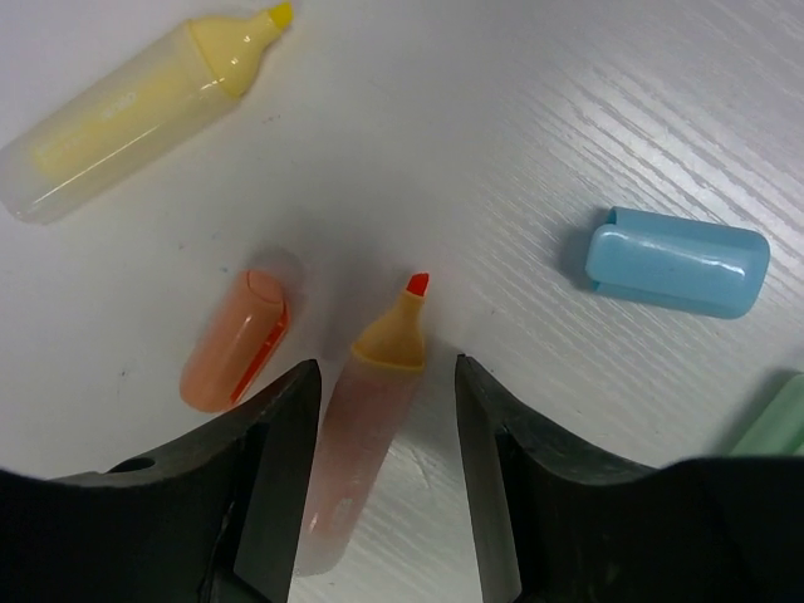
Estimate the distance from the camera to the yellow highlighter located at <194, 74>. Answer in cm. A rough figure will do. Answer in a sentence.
From the lens, the yellow highlighter located at <194, 74> is about 13 centimeters away.
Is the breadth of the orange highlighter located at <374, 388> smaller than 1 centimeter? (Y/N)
N
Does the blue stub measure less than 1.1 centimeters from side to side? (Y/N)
N
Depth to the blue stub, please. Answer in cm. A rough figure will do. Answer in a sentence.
The z-distance from the camera to the blue stub is 12 centimeters.
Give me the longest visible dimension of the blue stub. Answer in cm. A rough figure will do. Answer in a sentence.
In the real world, the longest dimension of the blue stub is about 4 centimeters.
